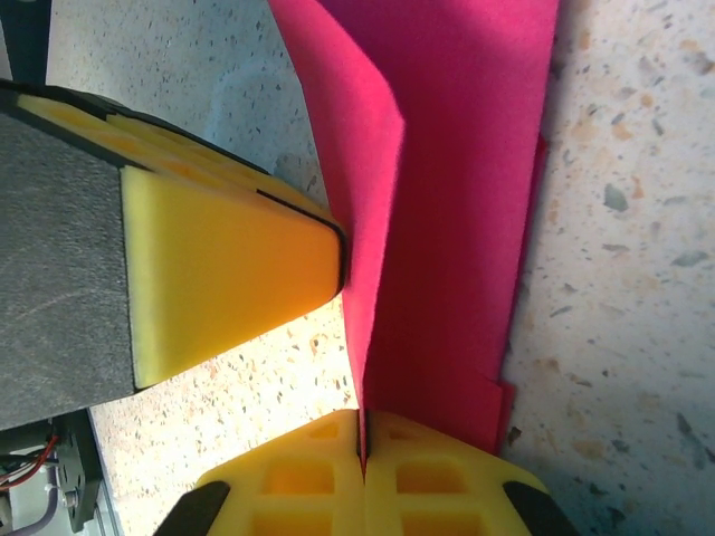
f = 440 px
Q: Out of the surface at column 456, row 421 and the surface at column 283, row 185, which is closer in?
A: surface at column 456, row 421
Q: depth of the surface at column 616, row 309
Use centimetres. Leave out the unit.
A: 6.4
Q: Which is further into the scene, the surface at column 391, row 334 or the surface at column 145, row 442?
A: surface at column 145, row 442
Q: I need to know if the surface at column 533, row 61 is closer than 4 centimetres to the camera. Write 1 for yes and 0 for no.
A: 0
